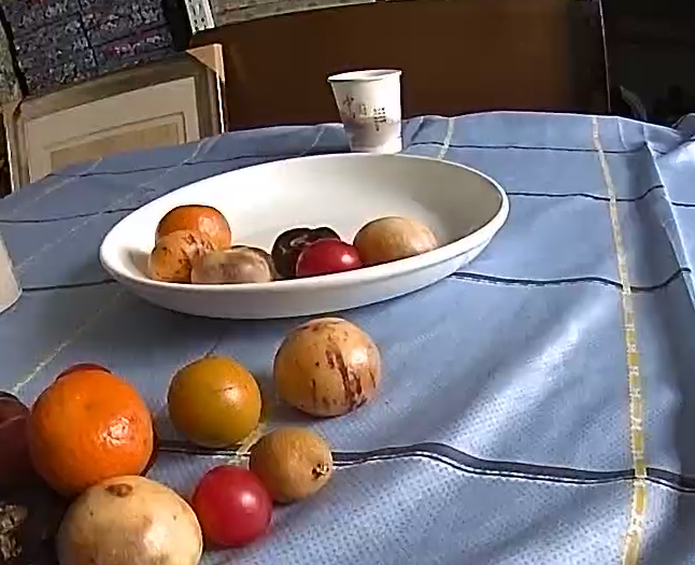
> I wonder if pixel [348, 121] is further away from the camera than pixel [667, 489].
yes
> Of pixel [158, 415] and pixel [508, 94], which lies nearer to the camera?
pixel [158, 415]
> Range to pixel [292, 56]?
about 1496 mm
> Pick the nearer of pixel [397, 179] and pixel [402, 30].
pixel [397, 179]
